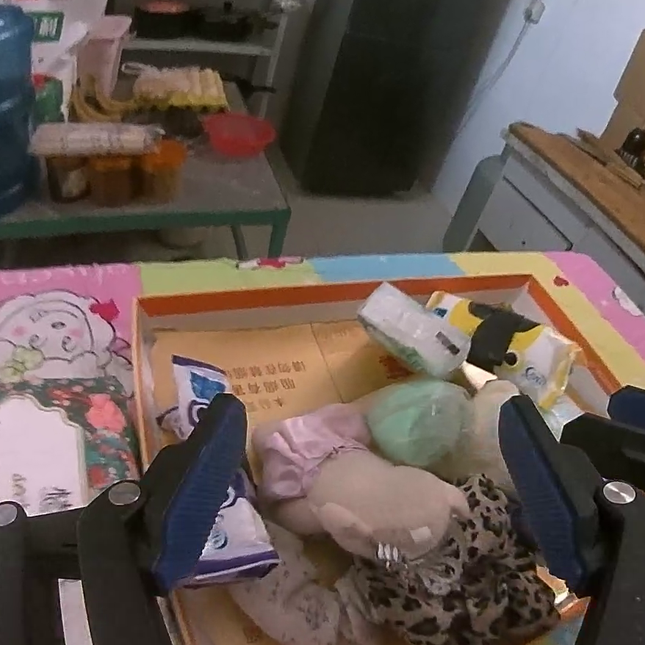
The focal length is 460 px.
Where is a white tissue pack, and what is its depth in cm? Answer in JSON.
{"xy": [411, 333], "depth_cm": 21.8}
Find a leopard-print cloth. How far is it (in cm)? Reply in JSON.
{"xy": [458, 596], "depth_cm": 14.4}
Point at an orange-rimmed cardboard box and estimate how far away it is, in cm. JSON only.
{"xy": [311, 289], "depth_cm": 27.4}
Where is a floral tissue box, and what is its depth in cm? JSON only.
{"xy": [32, 455], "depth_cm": 11.8}
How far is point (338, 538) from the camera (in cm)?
14.1
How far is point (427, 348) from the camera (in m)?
0.214
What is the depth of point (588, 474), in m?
0.080
